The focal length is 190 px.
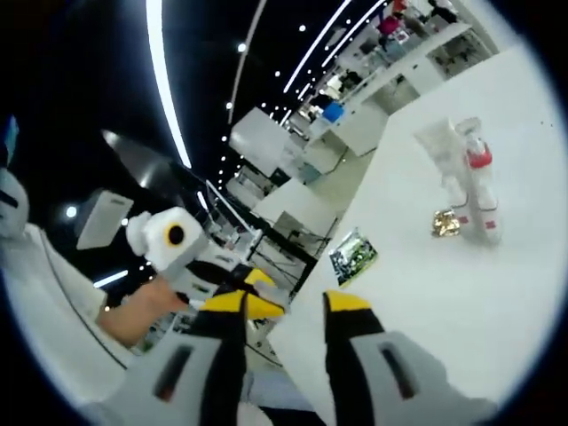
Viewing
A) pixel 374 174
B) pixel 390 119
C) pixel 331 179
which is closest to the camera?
pixel 374 174

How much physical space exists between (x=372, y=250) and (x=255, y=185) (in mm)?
4818

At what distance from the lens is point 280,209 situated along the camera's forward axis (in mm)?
2021

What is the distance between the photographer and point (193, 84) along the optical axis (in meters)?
2.158

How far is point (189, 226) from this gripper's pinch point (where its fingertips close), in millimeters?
145

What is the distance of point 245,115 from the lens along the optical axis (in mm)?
4405

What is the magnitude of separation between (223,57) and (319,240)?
316.4 centimetres

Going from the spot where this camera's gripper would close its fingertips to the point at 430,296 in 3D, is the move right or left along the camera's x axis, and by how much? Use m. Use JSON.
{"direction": "right", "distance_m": 0.208}

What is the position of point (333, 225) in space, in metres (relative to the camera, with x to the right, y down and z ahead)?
(0.587, 0.187, 2.220)

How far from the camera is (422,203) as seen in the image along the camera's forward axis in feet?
1.065

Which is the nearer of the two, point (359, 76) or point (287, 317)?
point (287, 317)

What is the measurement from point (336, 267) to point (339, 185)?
262.9cm

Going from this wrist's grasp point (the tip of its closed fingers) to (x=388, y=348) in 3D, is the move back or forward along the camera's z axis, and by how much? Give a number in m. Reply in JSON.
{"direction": "back", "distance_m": 0.080}

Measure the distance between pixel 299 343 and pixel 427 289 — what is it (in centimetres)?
30.1

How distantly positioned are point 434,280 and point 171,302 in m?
0.399

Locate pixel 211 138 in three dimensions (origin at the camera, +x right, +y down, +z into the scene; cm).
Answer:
(-180.6, -176.1, 407.7)

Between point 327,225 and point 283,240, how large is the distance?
145.4cm

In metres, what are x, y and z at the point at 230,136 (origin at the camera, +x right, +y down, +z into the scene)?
(-1.422, -1.927, 4.404)

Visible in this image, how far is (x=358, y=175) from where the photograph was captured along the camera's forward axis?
2.550m

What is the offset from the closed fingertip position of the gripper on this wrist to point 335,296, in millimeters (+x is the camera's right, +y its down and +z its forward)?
(18, -5, -30)

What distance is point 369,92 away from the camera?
77.97 inches

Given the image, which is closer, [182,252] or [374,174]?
[182,252]

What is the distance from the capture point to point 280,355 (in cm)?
35.9

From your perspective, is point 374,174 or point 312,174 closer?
point 374,174

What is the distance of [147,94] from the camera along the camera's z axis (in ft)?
4.866

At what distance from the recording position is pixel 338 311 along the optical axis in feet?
0.270

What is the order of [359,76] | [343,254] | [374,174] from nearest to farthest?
[343,254]
[374,174]
[359,76]
